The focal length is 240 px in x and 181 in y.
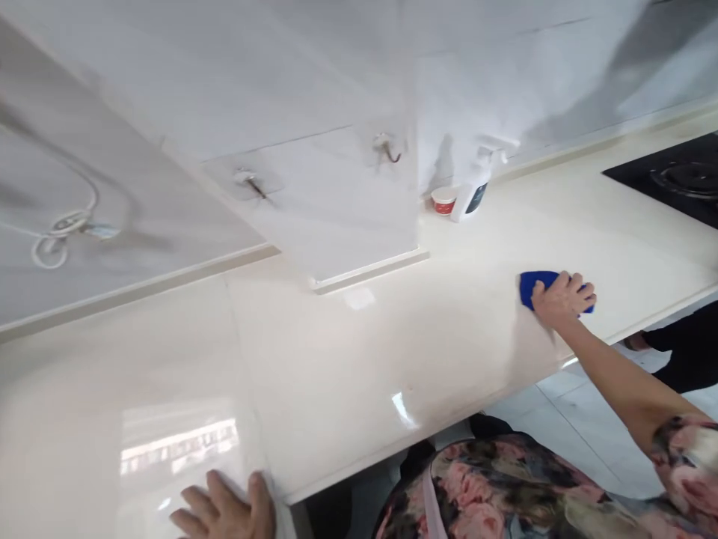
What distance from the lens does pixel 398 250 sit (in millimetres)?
552

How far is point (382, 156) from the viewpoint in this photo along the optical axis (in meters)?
0.297

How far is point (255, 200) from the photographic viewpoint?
308mm

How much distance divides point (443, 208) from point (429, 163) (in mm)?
148

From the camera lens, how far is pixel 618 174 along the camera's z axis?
0.634 metres

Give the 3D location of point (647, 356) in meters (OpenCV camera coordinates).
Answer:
(1.352, 0.541, 0.950)

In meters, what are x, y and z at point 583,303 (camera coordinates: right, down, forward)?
(0.442, 0.089, 0.420)

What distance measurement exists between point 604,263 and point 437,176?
0.487 metres

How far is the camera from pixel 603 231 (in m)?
0.539

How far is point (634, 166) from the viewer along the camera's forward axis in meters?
0.626

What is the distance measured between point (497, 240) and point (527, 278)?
0.153m

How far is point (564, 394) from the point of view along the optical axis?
95.8 cm

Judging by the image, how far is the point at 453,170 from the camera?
590 mm

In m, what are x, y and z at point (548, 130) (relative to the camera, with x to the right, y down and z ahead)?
(0.492, -0.480, 0.566)

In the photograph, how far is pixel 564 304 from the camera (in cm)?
40.4
